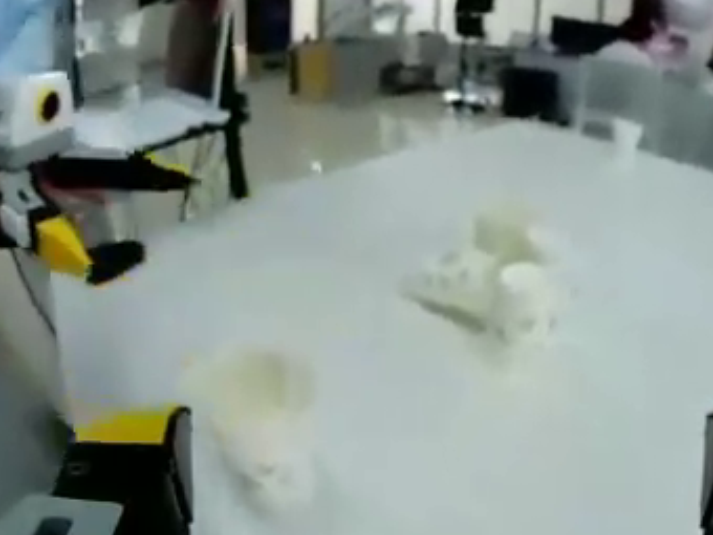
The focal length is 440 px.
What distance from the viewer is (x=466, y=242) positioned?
572mm

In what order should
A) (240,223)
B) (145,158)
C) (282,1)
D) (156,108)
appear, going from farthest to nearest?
(282,1) > (156,108) > (240,223) > (145,158)

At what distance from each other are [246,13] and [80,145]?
6422 mm

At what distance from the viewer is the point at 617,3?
401.0cm

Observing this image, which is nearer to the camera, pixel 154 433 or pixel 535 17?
pixel 154 433

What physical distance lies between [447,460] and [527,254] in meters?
0.207

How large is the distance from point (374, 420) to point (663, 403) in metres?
0.246

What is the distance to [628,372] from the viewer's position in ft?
1.117

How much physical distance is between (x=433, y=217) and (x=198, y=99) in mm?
429

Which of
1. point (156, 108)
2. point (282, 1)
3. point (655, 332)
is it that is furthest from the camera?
point (282, 1)

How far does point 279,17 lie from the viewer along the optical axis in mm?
5572

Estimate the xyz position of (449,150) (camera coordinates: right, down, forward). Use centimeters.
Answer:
(20.0, -25.6, 92.8)

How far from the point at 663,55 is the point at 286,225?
279.8cm

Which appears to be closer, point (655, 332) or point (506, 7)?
point (655, 332)

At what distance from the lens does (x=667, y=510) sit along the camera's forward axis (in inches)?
8.62

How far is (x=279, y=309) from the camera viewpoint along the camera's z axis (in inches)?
18.66

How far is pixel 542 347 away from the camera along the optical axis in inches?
15.40

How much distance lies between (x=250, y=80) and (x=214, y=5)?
19.771ft

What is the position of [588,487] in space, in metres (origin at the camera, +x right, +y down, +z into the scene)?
(0.152, 0.161, 0.254)

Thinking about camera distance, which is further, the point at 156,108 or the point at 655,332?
the point at 156,108

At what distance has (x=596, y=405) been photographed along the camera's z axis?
1.038 ft

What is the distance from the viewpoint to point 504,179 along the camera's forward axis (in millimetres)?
768

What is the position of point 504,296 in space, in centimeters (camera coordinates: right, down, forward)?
(11.8, 2.5, 34.5)
